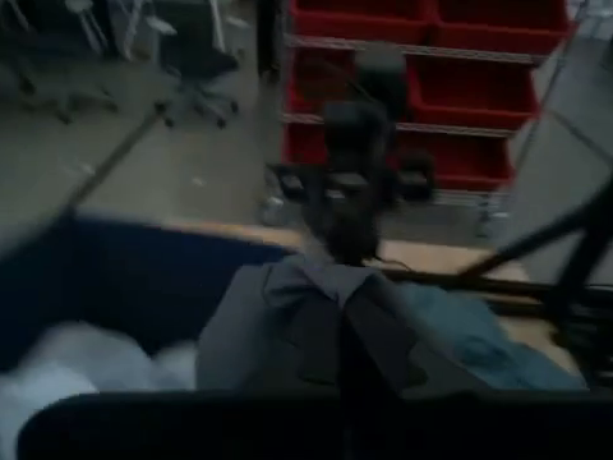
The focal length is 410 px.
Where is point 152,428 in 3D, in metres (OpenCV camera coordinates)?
(-0.013, 0.017, 0.036)

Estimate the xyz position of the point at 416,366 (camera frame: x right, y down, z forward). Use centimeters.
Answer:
(1.7, 2.1, 6.4)

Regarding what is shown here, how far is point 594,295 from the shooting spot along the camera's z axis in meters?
0.670

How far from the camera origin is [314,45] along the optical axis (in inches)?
71.08

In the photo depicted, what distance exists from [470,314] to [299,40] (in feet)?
5.212

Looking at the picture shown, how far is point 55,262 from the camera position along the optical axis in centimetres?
40.6

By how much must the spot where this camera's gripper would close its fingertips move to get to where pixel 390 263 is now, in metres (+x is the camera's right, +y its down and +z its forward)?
(0.146, 0.043, 0.665)

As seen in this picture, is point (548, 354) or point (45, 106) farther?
point (45, 106)

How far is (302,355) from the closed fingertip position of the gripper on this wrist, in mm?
43

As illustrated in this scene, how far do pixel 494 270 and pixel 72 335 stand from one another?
63.4 cm

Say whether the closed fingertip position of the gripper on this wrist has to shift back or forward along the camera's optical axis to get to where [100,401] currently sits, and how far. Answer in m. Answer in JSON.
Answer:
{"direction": "back", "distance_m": 0.074}

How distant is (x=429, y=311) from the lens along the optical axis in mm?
559

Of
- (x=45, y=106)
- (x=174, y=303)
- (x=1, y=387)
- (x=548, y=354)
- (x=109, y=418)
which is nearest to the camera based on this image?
(x=109, y=418)

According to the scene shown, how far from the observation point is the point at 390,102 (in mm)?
477

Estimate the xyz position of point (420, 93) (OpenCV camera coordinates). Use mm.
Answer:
(543, -646, 1964)

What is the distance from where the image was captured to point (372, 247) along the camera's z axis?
484 millimetres

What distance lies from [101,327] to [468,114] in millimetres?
1781

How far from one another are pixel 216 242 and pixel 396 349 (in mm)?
369

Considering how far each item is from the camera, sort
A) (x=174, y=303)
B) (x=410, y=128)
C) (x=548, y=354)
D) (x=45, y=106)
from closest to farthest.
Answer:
(x=174, y=303)
(x=548, y=354)
(x=410, y=128)
(x=45, y=106)

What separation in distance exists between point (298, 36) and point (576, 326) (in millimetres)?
1576

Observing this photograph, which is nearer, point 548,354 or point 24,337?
point 24,337

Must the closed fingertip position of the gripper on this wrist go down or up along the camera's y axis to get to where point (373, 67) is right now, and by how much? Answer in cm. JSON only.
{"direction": "up", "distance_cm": 20.9}

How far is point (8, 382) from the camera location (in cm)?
35.4

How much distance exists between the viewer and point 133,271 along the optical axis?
1.466 feet

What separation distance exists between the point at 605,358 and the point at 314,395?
79.3 centimetres

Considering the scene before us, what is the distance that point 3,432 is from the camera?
33.1 centimetres

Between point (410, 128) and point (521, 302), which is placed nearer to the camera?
point (521, 302)
